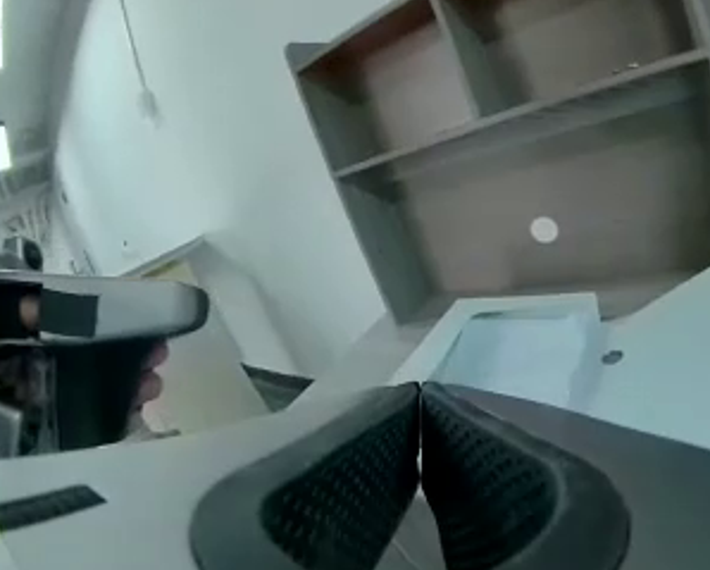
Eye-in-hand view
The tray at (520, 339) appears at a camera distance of 20.0 in.
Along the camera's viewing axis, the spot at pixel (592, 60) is 15.4 in out.
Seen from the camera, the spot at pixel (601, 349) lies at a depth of 16.5 in.
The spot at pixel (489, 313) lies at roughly 21.5 in from the camera.
